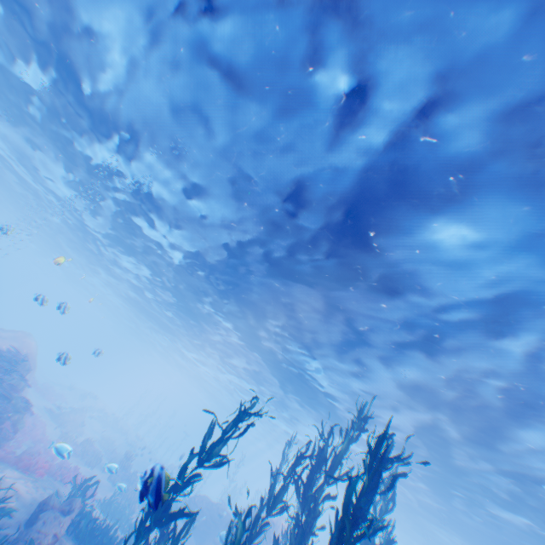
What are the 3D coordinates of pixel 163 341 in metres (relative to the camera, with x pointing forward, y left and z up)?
(41.47, 16.65, -10.43)

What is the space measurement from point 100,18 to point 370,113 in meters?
9.24

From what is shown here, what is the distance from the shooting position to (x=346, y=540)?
439 cm

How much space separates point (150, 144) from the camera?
37.8ft

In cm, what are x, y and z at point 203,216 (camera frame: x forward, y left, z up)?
(1287, 324, 263)

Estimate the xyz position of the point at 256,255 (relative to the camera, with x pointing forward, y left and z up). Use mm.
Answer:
(12516, 724, 802)

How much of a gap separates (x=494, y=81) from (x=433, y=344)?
26.7 ft

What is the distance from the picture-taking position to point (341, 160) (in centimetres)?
736

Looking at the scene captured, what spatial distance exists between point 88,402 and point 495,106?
157ft

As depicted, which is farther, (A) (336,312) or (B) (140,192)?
(B) (140,192)

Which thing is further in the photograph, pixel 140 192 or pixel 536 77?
pixel 140 192

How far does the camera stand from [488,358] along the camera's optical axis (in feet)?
29.5

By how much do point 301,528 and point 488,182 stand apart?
915 cm

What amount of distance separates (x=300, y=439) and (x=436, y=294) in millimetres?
31803

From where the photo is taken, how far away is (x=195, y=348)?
32500 mm

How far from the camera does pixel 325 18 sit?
557cm

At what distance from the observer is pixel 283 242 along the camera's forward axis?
428 inches

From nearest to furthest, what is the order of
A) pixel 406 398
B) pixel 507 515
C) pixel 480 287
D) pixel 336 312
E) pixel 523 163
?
1. pixel 523 163
2. pixel 480 287
3. pixel 336 312
4. pixel 406 398
5. pixel 507 515

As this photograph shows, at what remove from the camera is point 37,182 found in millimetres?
24109

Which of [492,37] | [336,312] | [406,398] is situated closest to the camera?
[492,37]

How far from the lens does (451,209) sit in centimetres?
662

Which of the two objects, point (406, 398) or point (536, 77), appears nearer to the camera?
point (536, 77)

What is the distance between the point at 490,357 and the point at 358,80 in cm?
921
